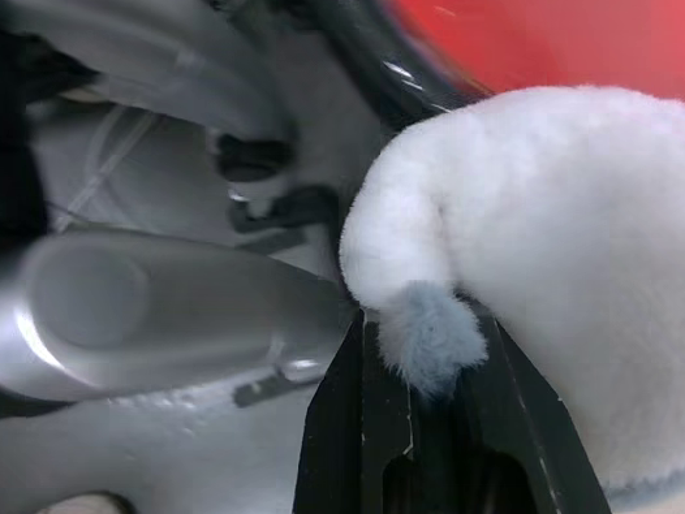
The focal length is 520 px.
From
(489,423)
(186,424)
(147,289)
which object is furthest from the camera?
(186,424)

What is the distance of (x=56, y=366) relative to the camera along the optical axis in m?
0.248

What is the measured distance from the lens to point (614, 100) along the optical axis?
0.089 m

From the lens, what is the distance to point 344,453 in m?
0.063

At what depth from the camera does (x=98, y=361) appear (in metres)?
0.263

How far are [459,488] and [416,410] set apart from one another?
1.1 cm

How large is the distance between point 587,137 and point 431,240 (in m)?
0.032

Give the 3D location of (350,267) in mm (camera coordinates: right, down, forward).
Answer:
(2, 2, 91)

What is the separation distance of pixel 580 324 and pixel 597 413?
0.014 metres

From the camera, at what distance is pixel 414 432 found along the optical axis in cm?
6.4

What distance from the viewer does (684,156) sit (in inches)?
3.26

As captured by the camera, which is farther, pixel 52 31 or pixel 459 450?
pixel 52 31

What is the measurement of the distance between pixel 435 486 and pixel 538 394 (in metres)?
0.018

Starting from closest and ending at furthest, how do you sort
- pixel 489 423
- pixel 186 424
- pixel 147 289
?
1. pixel 489 423
2. pixel 147 289
3. pixel 186 424

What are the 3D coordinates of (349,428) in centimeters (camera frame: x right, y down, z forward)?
(0.1, 2.2, 6.6)

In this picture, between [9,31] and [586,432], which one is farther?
[9,31]

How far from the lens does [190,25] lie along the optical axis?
1.320 ft

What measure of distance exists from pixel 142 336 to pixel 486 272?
0.240 meters

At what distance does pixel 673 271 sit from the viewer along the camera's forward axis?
7.8 cm

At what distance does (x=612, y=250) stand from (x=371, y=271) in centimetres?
3.9

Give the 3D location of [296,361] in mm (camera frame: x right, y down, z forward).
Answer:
(-38, 87, 429)

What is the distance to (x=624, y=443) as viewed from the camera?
7.9 centimetres
